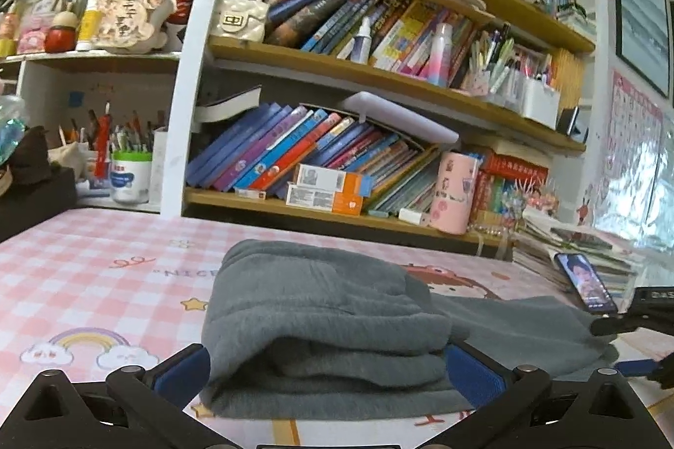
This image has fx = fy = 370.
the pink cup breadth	0.080 meters.
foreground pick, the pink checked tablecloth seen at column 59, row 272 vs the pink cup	The pink checked tablecloth.
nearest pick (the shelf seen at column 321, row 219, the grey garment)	The grey garment.
